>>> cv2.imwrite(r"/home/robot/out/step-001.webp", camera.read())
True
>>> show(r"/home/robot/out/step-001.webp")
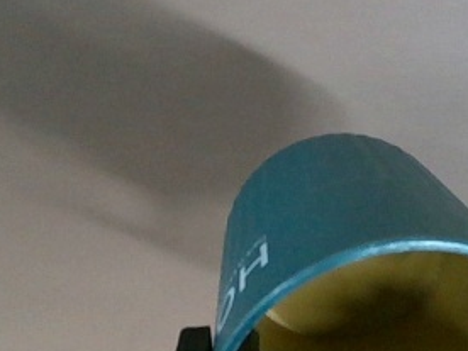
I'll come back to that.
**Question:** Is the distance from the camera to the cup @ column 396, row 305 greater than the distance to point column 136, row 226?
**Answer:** no

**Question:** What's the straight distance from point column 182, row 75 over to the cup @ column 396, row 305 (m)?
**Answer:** 0.130 m

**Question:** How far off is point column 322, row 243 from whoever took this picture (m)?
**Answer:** 0.132 m

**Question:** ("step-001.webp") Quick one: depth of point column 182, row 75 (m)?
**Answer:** 0.283 m

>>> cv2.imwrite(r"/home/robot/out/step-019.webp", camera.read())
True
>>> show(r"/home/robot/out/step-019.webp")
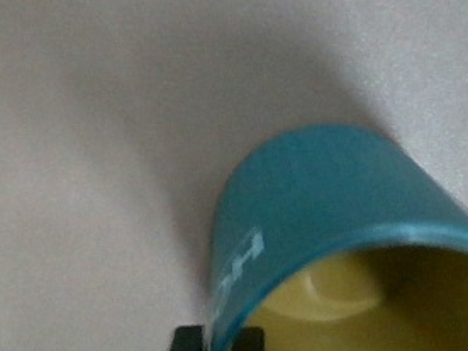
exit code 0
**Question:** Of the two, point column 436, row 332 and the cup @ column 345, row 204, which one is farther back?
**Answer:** point column 436, row 332

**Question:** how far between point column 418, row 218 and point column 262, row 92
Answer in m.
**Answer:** 0.088 m

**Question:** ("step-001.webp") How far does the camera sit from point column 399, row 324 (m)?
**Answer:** 0.225 m

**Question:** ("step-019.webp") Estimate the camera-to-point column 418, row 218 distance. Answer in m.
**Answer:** 0.139 m

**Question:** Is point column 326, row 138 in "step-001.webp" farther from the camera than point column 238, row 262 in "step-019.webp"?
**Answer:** yes

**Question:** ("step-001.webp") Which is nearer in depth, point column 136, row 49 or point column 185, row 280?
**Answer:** point column 136, row 49

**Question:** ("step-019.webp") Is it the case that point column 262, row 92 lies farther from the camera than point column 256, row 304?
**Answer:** yes

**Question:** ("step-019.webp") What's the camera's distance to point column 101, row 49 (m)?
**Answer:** 0.208 m

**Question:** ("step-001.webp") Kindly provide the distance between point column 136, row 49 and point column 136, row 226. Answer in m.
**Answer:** 0.089 m

